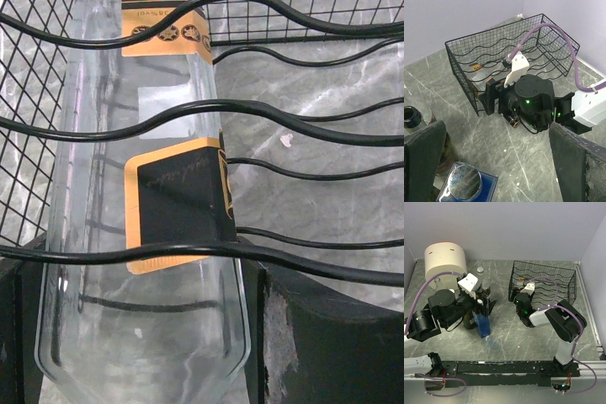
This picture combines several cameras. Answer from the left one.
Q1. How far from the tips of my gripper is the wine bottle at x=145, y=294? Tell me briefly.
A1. roughly 3.3 cm

